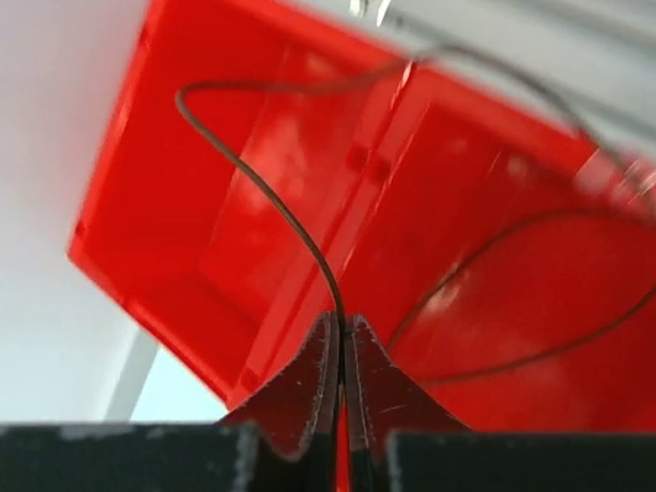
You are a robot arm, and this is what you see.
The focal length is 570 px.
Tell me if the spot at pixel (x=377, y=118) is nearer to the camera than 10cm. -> No.
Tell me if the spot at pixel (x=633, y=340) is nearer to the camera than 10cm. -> No.
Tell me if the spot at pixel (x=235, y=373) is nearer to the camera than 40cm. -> Yes.
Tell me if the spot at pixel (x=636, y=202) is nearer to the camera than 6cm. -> No.
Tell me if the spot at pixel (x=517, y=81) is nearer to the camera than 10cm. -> No.
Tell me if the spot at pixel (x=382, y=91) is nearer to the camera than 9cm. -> No.
